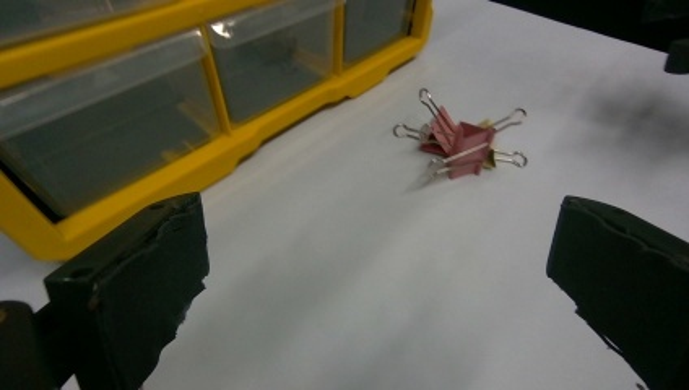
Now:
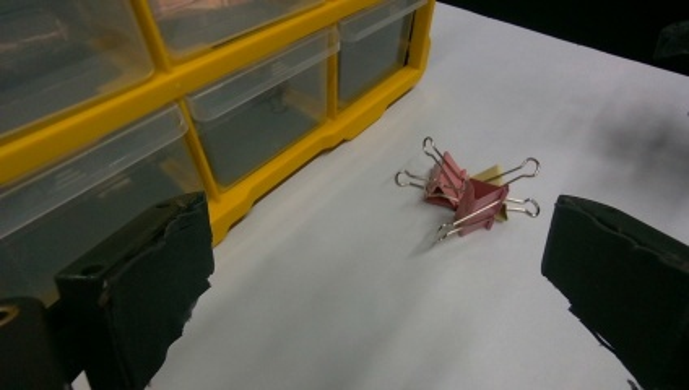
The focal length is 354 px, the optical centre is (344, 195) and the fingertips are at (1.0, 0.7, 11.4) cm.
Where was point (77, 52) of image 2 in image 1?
out of view
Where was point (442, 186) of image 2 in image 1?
[435, 132]
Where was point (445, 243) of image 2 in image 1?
[436, 183]
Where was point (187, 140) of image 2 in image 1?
[205, 67]
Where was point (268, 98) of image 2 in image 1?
[279, 59]
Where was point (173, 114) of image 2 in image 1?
[193, 39]
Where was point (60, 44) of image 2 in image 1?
out of view
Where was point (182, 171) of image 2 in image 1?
[198, 110]
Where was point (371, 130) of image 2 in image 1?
[373, 92]
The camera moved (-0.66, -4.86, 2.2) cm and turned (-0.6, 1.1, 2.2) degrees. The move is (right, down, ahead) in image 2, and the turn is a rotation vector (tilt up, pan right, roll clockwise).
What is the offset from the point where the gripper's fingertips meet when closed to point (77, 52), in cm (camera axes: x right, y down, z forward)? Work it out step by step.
In image 1: out of view, so can't triangulate
Depth by eye ≈ 13.9 cm
Right of the camera = (x - centre x) · depth / focal length = (77 - 344) · 13.9 / 354 = -10.5 cm
Down from the camera = (y - centre y) · depth / focal length = (52 - 195) · 13.9 / 354 = -5.6 cm
From the fingertips = (right, down, depth) - fingertips = (-10.5, -5.6, 13.9) - (1.0, 0.7, 11.4) = (-11.5, -6.3, 2.5) cm
Would the fingertips close on that exact spot? no
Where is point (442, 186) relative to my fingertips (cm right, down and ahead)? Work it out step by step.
In image 1: (435, 132)
Lens distortion: small
With the camera's turn undone = (435, 132) rotated by (0.6, -1.1, -2.2) degrees = (425, 125)
Disparity in y = 125 - 186 = -61 px
Pixels from centre = 125 - 195 = -70 px
Depth = (focal length · move down - pixels from centre · move ahead) / disparity = (354 · (-4.86) - (-70) · 2.2) / (-61) = (-1720.44 - (-154)) / (-61) = -1566.44 / (-61) = 25.7 cm
Right of the camera = (x - centre x) · depth / focal length = (442 - 344) · 25.7 / 354 = 7.1 cm
Down from the camera = (y - centre y) · depth / focal length = (186 - 195) · 25.7 / 354 = -0.7 cm
From the fingertips = (right, down, depth) - fingertips = (7.1, -0.7, 25.7) - (1.0, 0.7, 11.4) = (6.1, -1.4, 14.3) cm
Would the fingertips close on that exact spot? no
